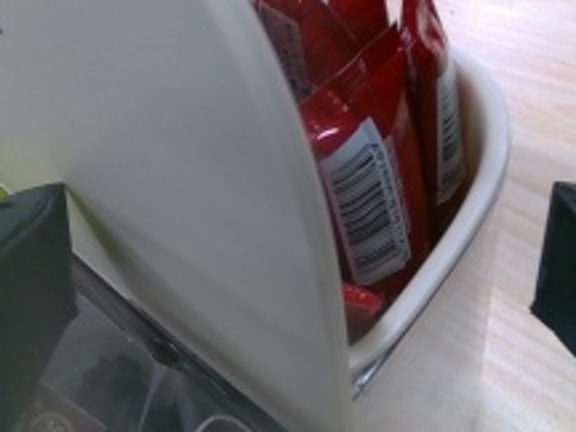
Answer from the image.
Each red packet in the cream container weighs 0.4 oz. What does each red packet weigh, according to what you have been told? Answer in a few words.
0.4 oz
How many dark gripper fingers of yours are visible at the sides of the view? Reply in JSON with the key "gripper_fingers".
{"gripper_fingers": 2}
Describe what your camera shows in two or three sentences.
A cream-coloured container with a tall, smooth pale panel holds several shiny red packets, some with white barcode labels. Light wood grain shows on the right, and something dark and glossy with a clear look sits at the lower left. Dark gripper fingers poke in from both sides.
Tell me how far into the scene point (x=41, y=297) sits, measured from the camera.
About 8 centimeters.
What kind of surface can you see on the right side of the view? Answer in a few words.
A pale wood-grain surface
How far does the camera sit from point (x=1, y=46)?
About 8 centimeters.
